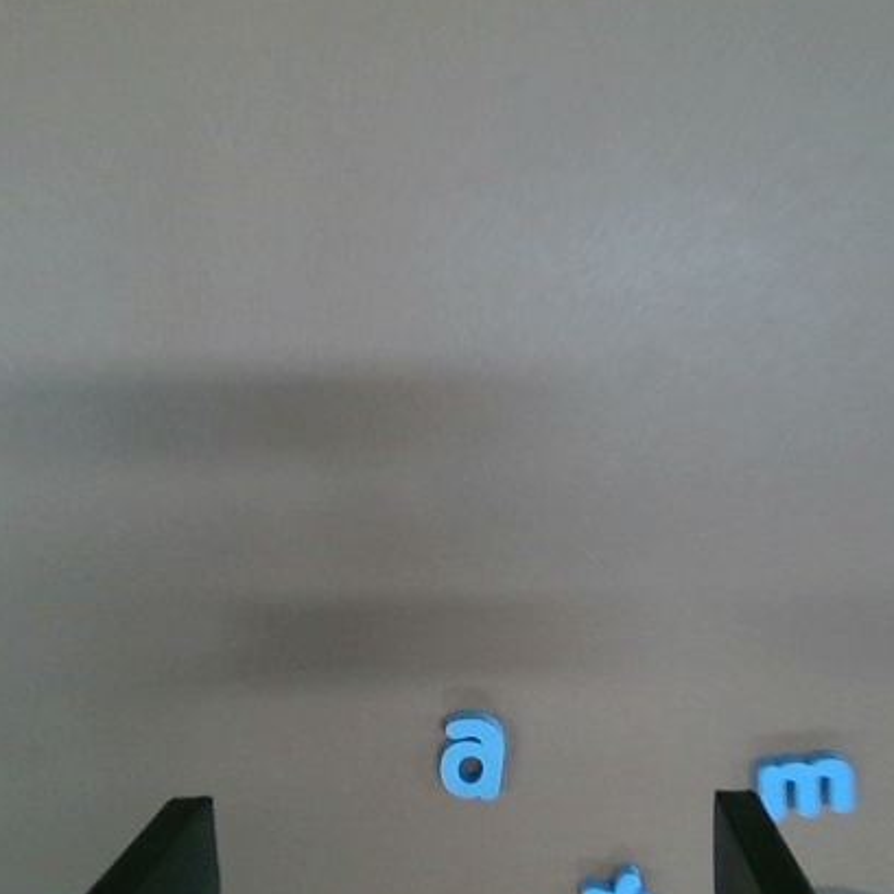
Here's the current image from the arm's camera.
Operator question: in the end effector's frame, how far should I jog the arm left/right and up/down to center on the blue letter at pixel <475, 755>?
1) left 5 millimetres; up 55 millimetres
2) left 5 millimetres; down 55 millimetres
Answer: 2
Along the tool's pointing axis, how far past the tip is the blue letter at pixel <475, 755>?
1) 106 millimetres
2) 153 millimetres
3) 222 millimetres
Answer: 2
